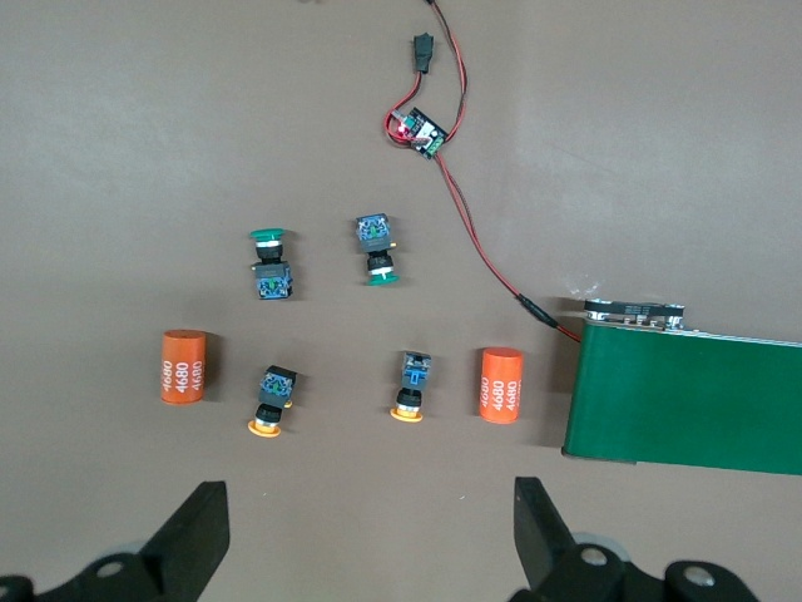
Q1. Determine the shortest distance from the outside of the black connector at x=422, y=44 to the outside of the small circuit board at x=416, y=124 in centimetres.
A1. 3.7cm

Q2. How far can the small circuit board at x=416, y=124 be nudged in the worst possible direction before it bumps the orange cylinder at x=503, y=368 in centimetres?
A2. 22.4cm

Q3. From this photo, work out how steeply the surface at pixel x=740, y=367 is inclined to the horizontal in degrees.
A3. 1°

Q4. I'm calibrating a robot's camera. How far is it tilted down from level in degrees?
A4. 81°

